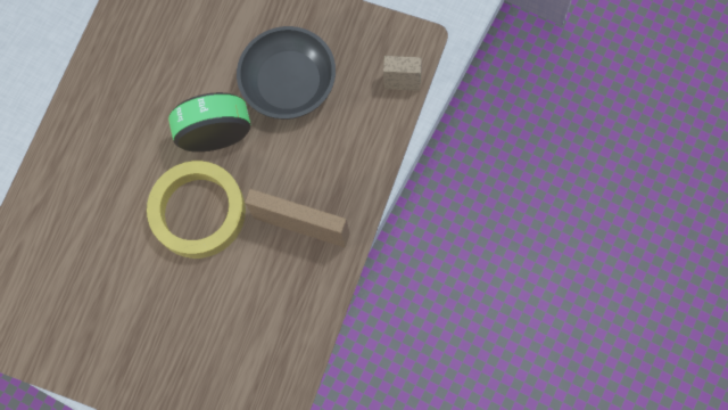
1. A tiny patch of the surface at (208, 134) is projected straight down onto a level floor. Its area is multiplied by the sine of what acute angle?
About 0°
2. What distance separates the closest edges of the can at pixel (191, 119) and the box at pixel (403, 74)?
About 15.5 cm
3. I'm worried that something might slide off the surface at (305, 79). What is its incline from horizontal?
About 0°
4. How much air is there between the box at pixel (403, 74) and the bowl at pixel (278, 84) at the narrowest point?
About 5.4 cm
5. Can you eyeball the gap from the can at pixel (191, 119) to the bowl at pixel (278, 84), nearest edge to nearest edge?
About 0.5 cm
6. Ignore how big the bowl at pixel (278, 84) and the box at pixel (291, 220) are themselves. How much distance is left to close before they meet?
About 9.4 cm
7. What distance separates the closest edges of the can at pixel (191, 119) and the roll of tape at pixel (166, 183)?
About 1.3 cm
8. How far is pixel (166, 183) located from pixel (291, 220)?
About 15.3 cm
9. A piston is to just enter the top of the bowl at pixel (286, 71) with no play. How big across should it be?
About 10.3 cm
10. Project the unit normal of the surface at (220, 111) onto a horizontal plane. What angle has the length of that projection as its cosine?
About 65°
